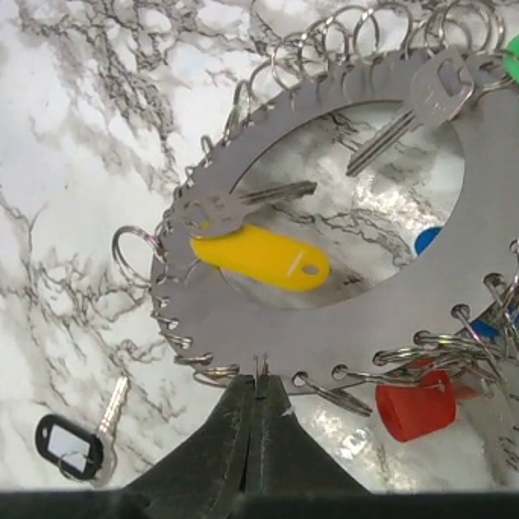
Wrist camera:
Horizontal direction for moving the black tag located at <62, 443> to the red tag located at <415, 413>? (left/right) right
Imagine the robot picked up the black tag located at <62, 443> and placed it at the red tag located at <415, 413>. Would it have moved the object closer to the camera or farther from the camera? closer
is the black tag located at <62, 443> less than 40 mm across Yep.
